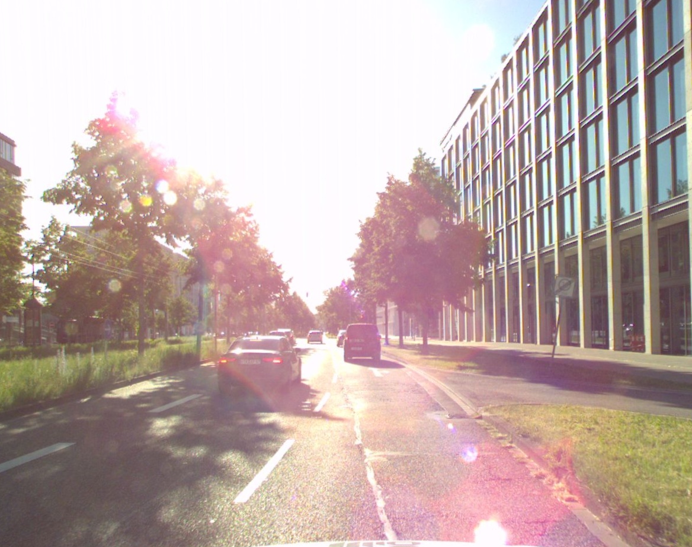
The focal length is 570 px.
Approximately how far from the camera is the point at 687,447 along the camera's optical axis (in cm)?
634

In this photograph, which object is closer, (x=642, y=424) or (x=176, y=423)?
(x=642, y=424)

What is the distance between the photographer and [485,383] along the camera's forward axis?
619 inches

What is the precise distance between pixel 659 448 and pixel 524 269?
42443mm

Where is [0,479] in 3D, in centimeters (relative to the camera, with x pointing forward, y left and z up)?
(592, 356, -211)

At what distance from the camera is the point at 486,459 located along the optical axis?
6.56 metres

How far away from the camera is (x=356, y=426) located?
9002 mm

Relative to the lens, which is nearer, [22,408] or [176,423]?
[176,423]

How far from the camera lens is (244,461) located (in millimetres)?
6627

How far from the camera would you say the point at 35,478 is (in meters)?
6.02

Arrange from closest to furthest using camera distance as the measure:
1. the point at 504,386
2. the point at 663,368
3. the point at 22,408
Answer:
1. the point at 22,408
2. the point at 504,386
3. the point at 663,368

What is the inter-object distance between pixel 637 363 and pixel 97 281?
4242 centimetres

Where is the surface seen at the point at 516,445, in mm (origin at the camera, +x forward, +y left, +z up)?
(7350, -2267, -2262)

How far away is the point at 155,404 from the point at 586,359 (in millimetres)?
20748

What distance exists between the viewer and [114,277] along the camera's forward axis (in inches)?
2024

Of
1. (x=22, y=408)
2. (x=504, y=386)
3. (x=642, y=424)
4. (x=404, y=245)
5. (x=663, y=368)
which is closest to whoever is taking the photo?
(x=642, y=424)

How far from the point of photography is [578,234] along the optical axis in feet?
120

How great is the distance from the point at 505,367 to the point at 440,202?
11.6m

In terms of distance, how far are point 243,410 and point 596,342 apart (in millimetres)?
33344

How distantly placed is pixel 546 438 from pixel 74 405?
31.3 feet

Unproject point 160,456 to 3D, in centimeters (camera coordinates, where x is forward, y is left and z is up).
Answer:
(690, 225, -221)

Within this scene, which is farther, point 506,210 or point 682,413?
point 506,210

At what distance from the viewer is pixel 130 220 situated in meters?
20.2
